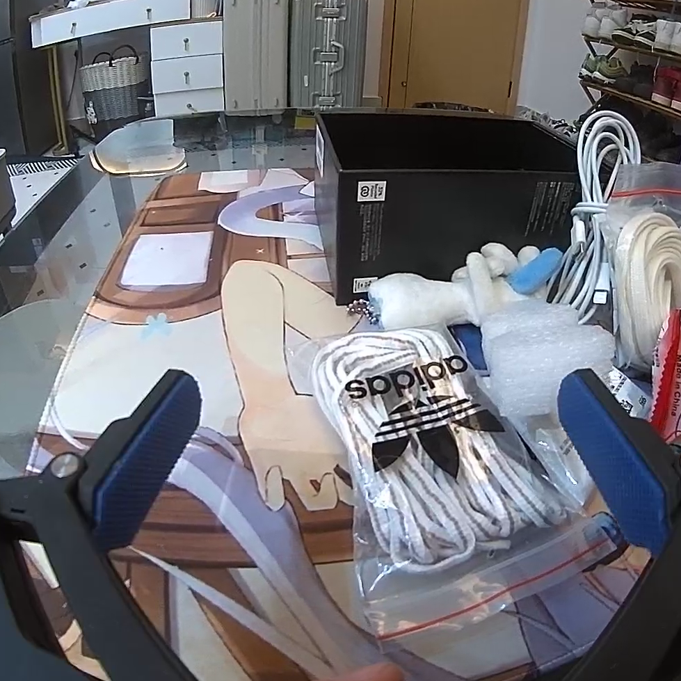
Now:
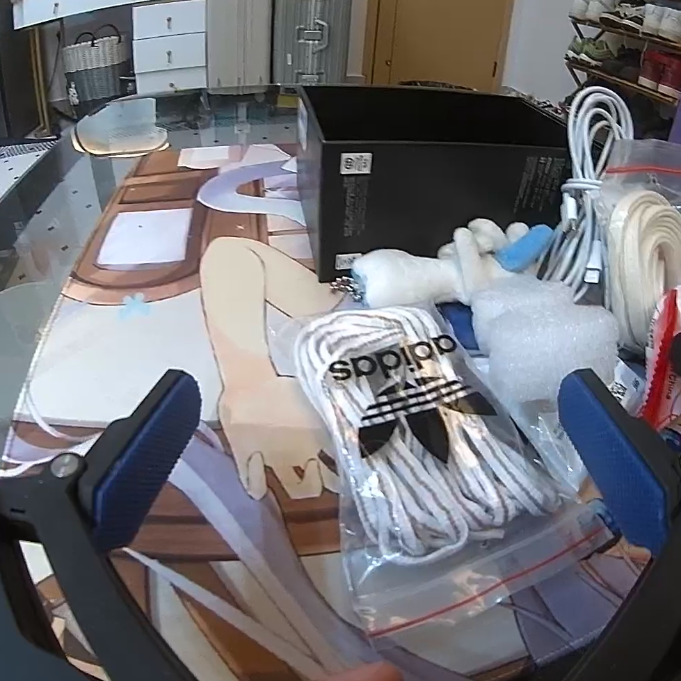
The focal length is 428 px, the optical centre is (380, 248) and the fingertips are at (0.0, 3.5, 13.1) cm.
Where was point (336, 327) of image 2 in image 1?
[352, 348]
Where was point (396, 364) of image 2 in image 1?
[409, 383]
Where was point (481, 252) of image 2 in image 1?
[492, 276]
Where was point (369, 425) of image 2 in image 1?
[382, 441]
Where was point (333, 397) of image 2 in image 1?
[349, 414]
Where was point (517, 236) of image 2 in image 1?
[528, 259]
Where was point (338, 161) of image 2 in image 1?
[354, 189]
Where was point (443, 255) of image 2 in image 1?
[456, 279]
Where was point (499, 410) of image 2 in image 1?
[507, 427]
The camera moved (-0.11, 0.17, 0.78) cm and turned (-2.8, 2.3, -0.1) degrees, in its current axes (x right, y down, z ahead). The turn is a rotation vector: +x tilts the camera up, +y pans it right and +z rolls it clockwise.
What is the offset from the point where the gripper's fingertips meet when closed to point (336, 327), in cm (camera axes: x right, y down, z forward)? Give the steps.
Match in image 1: (352, 348)
Lens distortion: small
With the camera's turn undone = (352, 348) rotated by (2.8, -2.3, 0.1) degrees = (335, 326)
Parallax in x = 335 - 336 = -1 px, too small to triangulate
Depth by eye ≈ 15.1 cm
Right of the camera = (x - centre x) * depth / focal length = (336 - 380) * 15.1 / 428 = -1.6 cm
Down from the camera = (y - centre y) * depth / focal length = (327 - 248) * 15.1 / 428 = 2.8 cm
Offset = (right, down, depth) - fingertips = (-1.6, 2.8, 15.1) - (0.0, 3.5, 13.1) = (-1.6, -0.7, 2.0) cm
Would closing now pinch that exact spot? no
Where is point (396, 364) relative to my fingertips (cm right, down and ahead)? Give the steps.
Match in image 1: (409, 383)
Lens distortion: small
With the camera's turn undone = (409, 383) rotated by (2.8, -2.3, 0.1) degrees = (391, 360)
Parallax in x = 391 - 396 = -5 px, too small to triangulate
Depth by eye ≈ 14.1 cm
Right of the camera = (x - centre x) * depth / focal length = (396 - 380) * 14.1 / 428 = 0.5 cm
Down from the camera = (y - centre y) * depth / focal length = (364 - 248) * 14.1 / 428 = 3.8 cm
Offset = (right, down, depth) - fingertips = (0.5, 3.8, 14.1) - (0.0, 3.5, 13.1) = (0.5, 0.3, 1.0) cm
Would closing now pinch that exact spot? maybe
